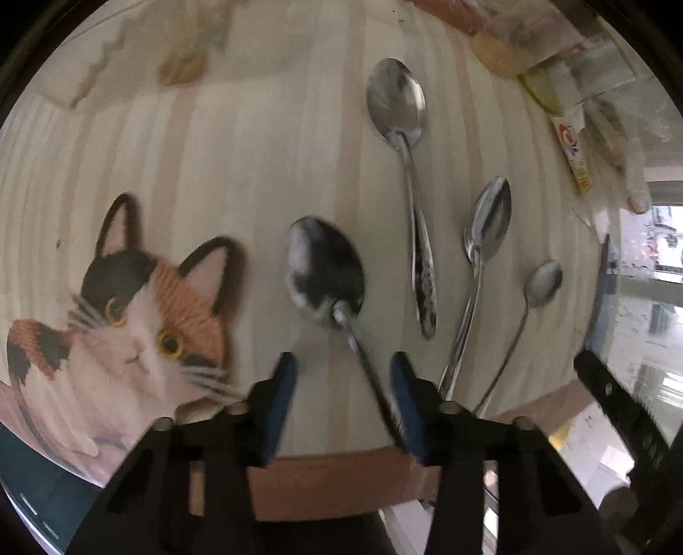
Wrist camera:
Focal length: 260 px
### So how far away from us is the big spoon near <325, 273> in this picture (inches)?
4 inches.

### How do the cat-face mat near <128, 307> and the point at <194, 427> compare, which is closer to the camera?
The point at <194, 427>.

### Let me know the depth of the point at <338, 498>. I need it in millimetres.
130 millimetres.

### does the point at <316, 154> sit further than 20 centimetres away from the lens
Nope.

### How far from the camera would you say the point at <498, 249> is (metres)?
0.13 metres.

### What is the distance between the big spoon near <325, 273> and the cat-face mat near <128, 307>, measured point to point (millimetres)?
93 millimetres.

